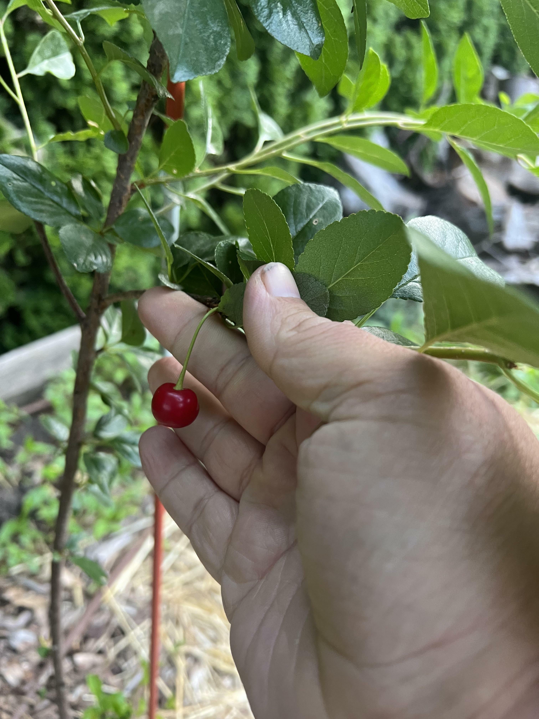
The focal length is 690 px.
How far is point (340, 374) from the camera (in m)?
0.223
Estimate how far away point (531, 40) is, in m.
0.214
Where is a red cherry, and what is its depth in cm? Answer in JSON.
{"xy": [174, 406], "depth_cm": 26.0}
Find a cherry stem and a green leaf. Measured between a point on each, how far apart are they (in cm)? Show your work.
Cherry stem: at (190, 349), depth ≈ 24.9 cm
Green leaf: at (358, 262), depth ≈ 22.7 cm
Gap across the image ≈ 6.5 cm
Depth gap = 24.9 - 22.7 = 2.2 cm
Straight-line distance = sqrt(gap across the image^2 + depth gap^2) = sqrt(6.5^2 + 2.2^2) = 6.9 cm
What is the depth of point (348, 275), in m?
0.231
